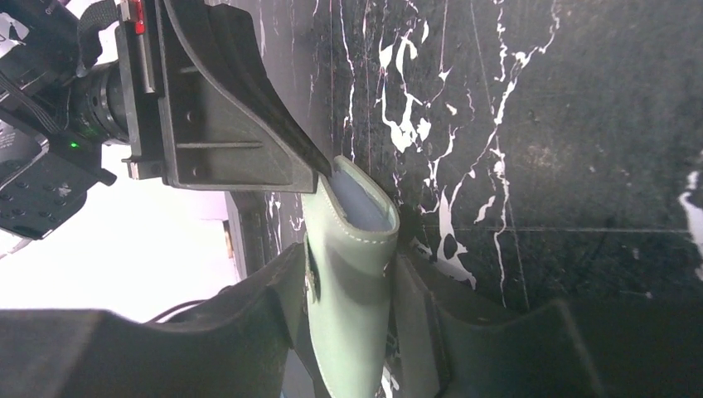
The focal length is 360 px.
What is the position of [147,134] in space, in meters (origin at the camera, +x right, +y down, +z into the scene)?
(-0.109, -0.036, 0.191)

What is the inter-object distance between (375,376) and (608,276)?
118mm

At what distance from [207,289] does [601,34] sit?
0.89 m

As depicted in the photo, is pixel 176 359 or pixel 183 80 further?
pixel 183 80

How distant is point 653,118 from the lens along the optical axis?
0.213 ft

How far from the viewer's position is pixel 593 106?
7.4 centimetres

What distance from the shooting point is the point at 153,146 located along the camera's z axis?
194 millimetres

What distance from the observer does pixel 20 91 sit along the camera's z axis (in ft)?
0.69

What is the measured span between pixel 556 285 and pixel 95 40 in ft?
0.89

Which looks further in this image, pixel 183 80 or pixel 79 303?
pixel 79 303

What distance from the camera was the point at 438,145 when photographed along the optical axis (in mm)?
119

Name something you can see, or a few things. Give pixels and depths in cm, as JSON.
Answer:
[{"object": "card holder", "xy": [351, 283], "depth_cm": 14.7}]

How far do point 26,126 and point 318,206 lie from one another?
0.643ft

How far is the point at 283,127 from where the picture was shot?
0.18 meters

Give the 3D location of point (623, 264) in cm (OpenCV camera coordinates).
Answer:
(5.7, 1.3, 7.5)

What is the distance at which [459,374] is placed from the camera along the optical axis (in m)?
0.07

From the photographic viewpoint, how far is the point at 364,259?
0.453 ft

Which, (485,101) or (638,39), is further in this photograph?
(485,101)
